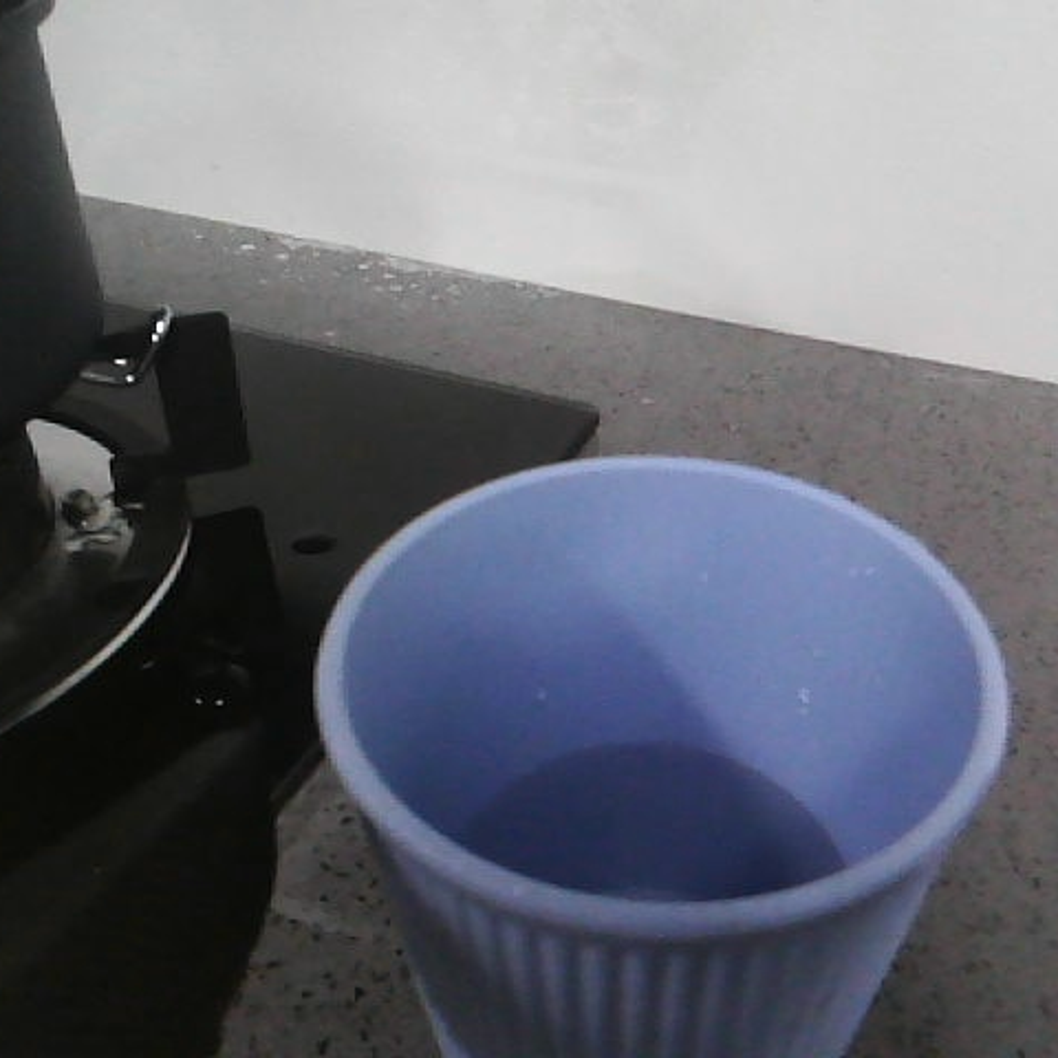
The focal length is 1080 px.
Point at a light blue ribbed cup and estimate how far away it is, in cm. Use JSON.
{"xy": [664, 715], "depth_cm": 17.9}
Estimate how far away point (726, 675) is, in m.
0.17
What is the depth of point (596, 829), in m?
0.18
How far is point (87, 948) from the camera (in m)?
0.08
